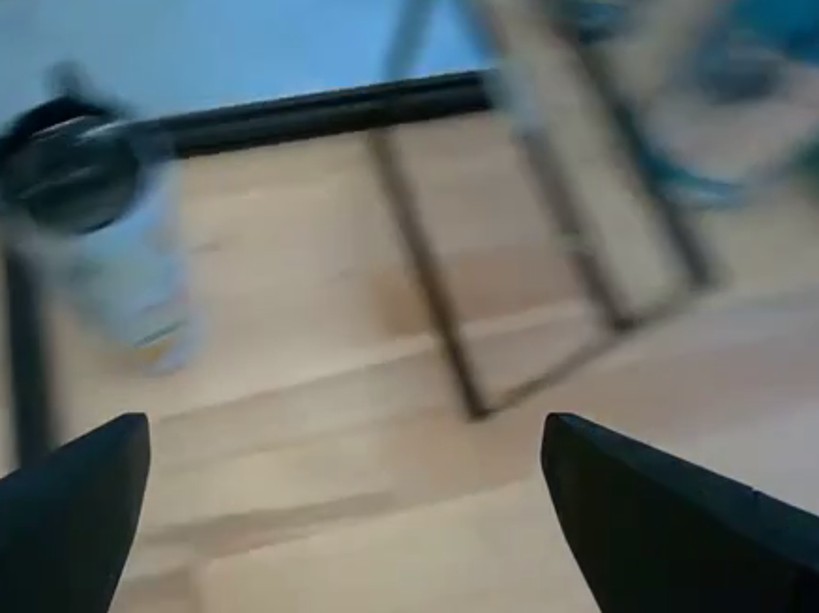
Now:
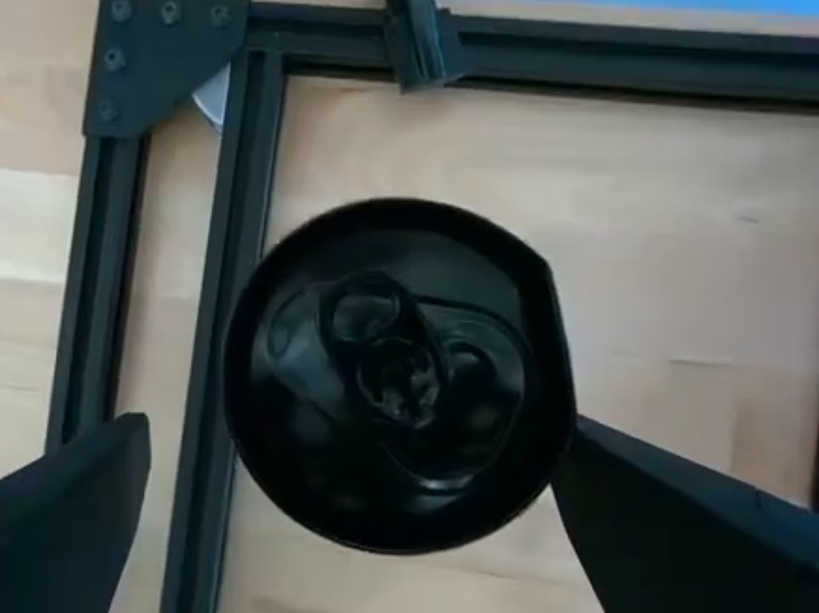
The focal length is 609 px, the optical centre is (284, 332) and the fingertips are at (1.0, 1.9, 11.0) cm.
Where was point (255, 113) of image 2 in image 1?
[18, 205]
